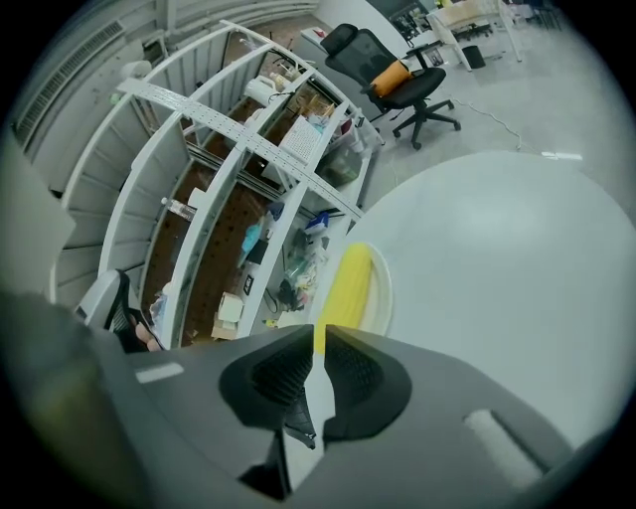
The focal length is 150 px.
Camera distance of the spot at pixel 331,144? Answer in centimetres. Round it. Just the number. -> 109
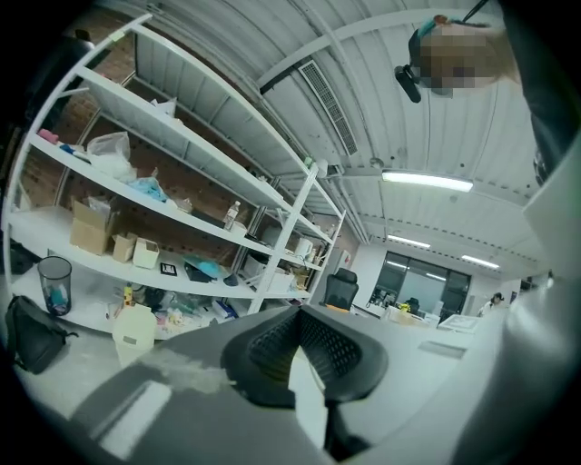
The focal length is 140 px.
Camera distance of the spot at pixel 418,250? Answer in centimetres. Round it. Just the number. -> 395
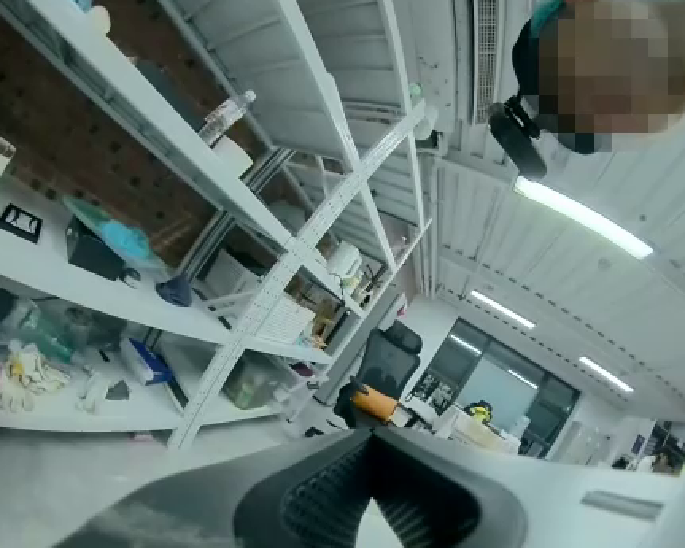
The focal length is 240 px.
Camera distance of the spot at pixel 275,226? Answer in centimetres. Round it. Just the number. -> 77
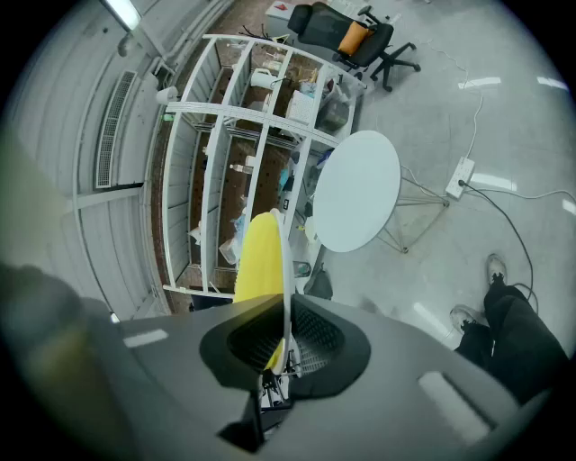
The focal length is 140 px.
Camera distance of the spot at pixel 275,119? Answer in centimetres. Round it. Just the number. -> 101
